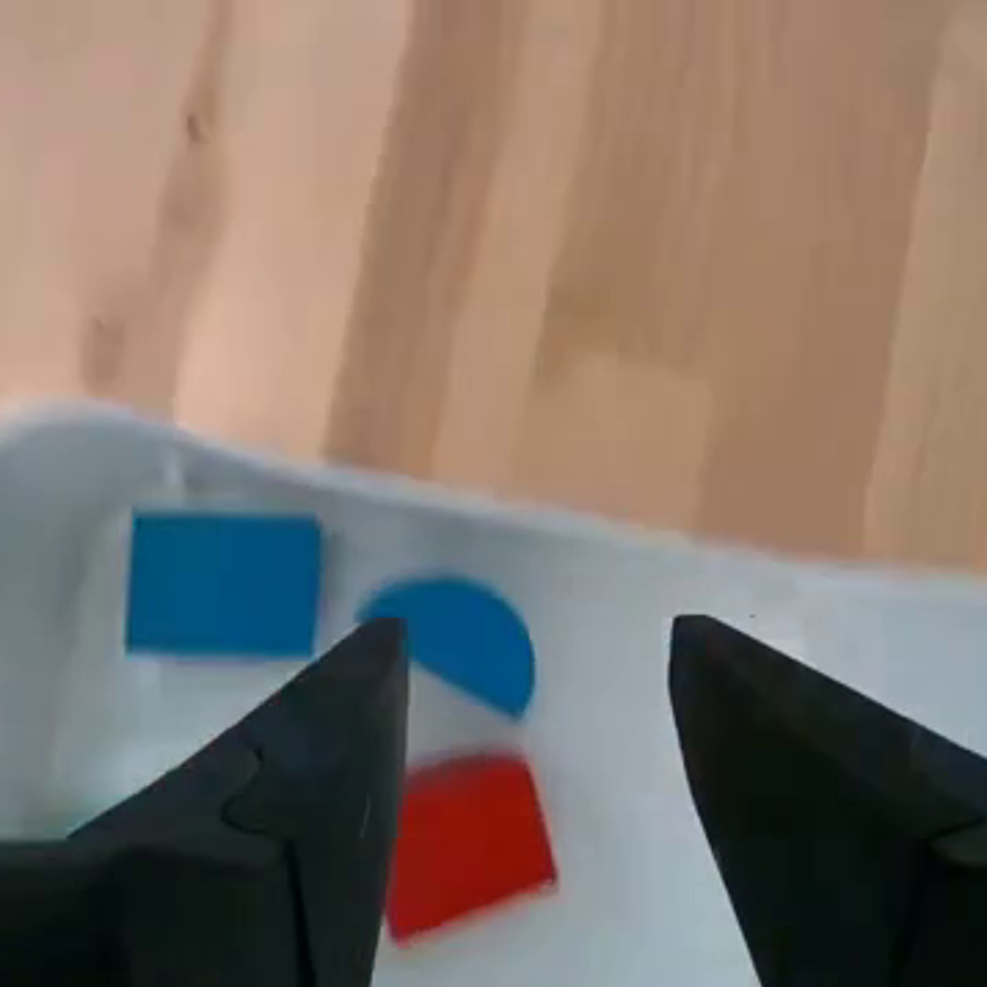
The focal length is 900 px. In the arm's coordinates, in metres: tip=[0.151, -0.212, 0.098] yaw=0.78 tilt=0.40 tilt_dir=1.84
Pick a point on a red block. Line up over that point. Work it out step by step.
Red block: at (470, 845)
Going straight down, the gripper lands at: (400, 585)
Error right in the picture: about 0.013 m
Error up in the picture: about -0.058 m
Picture right, in the arm's axes = (cos(yaw), sin(yaw)) = (cos(0.78), sin(0.78)) = (0.711, 0.703)
Picture up, in the arm's axes = (-sin(yaw), cos(yaw)) = (-0.703, 0.711)
Move = error right * picture right + error up * picture up = 0.013 * (0.711, 0.703) + (-0.058) * (-0.703, 0.711) = (0.050, -0.032) m
New position = tip + move = (0.151, -0.212) + (0.050, -0.032) = (0.201, -0.244) m
Length of the move = sqrt(0.050^2 + (-0.032)^2) = 0.059 m
Lined up before moving (within 0.02 m)? 0.059 >= 0.02, so no
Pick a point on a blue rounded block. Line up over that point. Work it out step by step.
Blue rounded block: at (464, 635)
Going straight down, the gripper lands at: (400, 585)
Error right in the picture: about 0.016 m
Error up in the picture: about -0.013 m
Picture right, in the arm's axes = (cos(yaw), sin(yaw)) = (cos(0.78), sin(0.78)) = (0.711, 0.703)
Picture up, in the arm's axes = (-sin(yaw), cos(yaw)) = (-0.703, 0.711)
Move = error right * picture right + error up * picture up = 0.016 * (0.711, 0.703) + (-0.013) * (-0.703, 0.711) = (0.021, 0.002) m
New position = tip + move = (0.151, -0.212) + (0.021, 0.002) = (0.172, -0.210) m
Length of the move = sqrt(0.021^2 + 0.002^2) = 0.021 m
Lined up before moving (within 0.02 m)? 0.021 >= 0.02, so no
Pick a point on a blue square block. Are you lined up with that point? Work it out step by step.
Blue square block: at (224, 585)
Going straight down, the gripper lands at: (400, 585)
Error right in the picture: about -0.040 m
Error up in the picture: about 0.002 m
Picture right, in the arm's axes = (cos(yaw), sin(yaw)) = (cos(0.78), sin(0.78)) = (0.711, 0.703)
Picture up, in the arm's axes = (-sin(yaw), cos(yaw)) = (-0.703, 0.711)
Move = error right * picture right + error up * picture up = -0.040 * (0.711, 0.703) + 0.002 * (-0.703, 0.711) = (-0.030, -0.027) m
New position = tip + move = (0.151, -0.212) + (-0.030, -0.027) = (0.121, -0.239) m
Length of the move = sqrt((-0.030)^2 + (-0.027)^2) = 0.040 m
Lined up (within 0.02 m)? 0.040 >= 0.02, so no
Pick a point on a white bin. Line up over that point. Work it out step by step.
White bin: at (56, 472)
Going straight down, the gripper lands at: (400, 585)
Error right in the picture: about -0.067 m
Error up in the picture: about 0.024 m
Picture right, in the arm's axes = (cos(yaw), sin(yaw)) = (cos(0.78), sin(0.78)) = (0.711, 0.703)
Picture up, in the arm's axes = (-sin(yaw), cos(yaw)) = (-0.703, 0.711)
Move = error right * picture right + error up * picture up = -0.067 * (0.711, 0.703) + 0.024 * (-0.703, 0.711) = (-0.065, -0.030) m
New position = tip + move = (0.151, -0.212) + (-0.065, -0.030) = (0.086, -0.242) m
Length of the move = sqrt((-0.065)^2 + (-0.030)^2) = 0.072 m
Lined up before moving (within 0.02 m)? 0.072 >= 0.02, so no
